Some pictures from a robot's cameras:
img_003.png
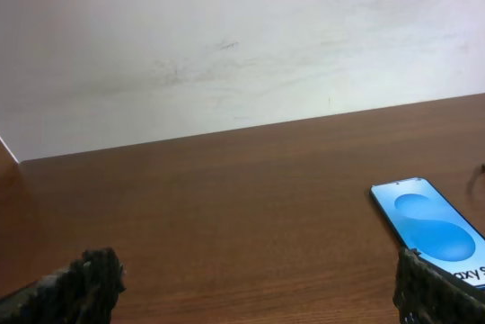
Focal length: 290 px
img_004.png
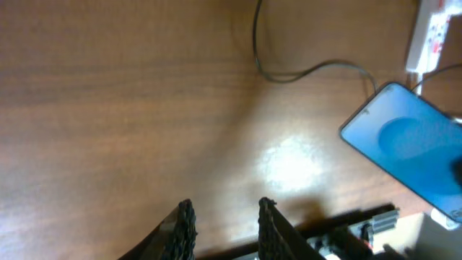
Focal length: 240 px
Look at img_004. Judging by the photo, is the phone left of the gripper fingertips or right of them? Right
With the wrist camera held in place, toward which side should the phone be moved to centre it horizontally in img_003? Left
